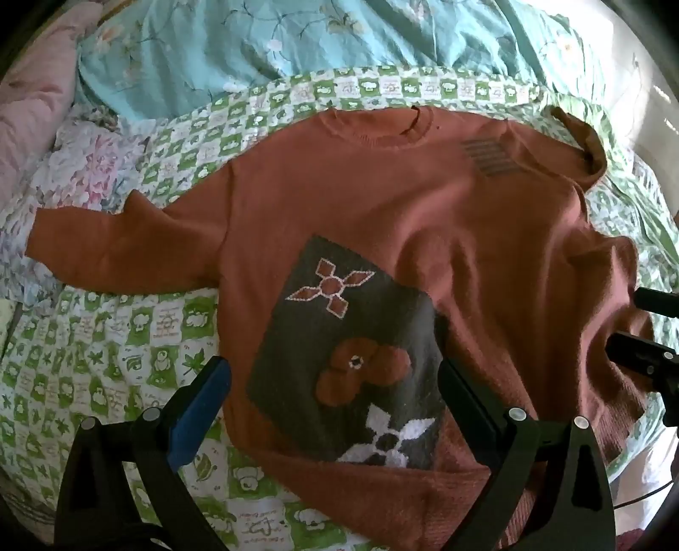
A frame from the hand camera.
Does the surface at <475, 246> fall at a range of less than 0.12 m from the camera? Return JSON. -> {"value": false}
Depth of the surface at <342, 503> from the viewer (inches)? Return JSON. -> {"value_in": 4.9}
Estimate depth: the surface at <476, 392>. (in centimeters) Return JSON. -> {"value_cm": 7.8}
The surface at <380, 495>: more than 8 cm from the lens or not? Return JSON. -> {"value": true}
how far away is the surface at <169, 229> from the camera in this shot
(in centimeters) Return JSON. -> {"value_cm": 25.5}
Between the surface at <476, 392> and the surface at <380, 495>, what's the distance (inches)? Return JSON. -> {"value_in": 4.2}
